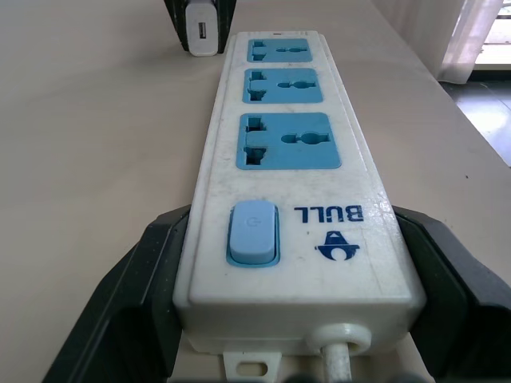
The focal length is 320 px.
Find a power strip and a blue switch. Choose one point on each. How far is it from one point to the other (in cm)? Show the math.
Power strip: pixel (297, 266), depth ~ 7.2 cm
Blue switch: pixel (254, 219), depth ~ 7.8 cm
Gap in the image plane ~ 1.4 cm
Depth gap = 7.8 - 7.2 = 0.6 cm
Straight-line distance = sqrt(gap in the image plane**2 + depth gap**2) = sqrt(1.4**2 + 0.6**2) = 1.5 cm
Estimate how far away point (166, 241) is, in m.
0.075
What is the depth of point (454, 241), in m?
0.070
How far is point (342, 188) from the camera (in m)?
0.090
